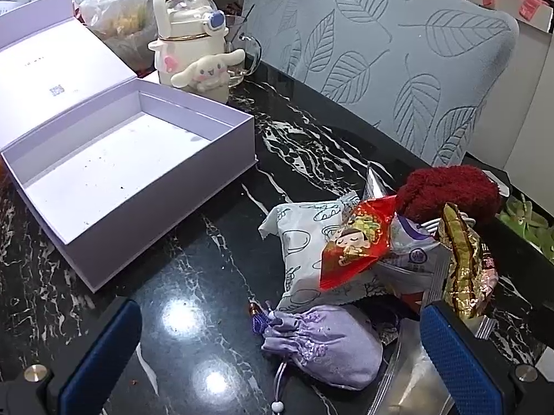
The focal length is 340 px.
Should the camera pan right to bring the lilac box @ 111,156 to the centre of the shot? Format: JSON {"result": "no"}
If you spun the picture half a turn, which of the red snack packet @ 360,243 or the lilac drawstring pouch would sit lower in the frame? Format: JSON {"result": "the red snack packet"}
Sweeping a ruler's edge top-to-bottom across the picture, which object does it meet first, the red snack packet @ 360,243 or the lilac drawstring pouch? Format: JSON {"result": "the red snack packet"}
